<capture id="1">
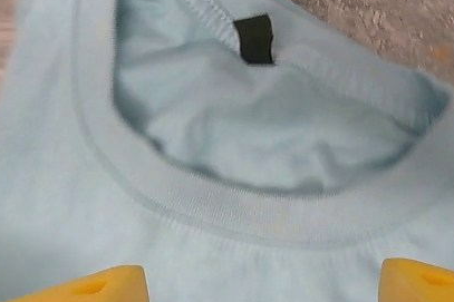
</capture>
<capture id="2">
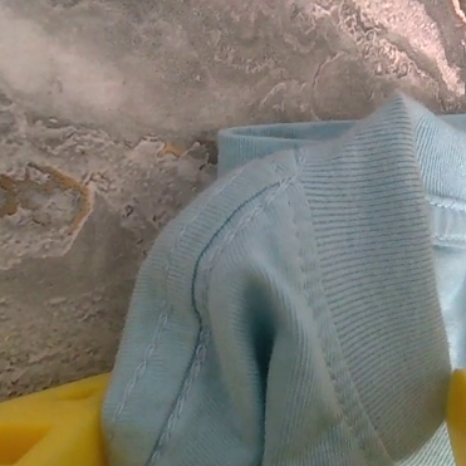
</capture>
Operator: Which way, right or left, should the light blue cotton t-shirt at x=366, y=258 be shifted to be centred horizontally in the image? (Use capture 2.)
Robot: Left.
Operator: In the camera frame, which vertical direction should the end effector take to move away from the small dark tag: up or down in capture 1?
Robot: Down.
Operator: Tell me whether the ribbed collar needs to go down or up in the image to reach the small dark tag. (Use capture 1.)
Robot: Up.
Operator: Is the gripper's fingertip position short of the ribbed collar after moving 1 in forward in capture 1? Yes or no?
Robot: Yes.
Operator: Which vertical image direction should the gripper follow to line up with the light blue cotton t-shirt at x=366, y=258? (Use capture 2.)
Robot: Up.
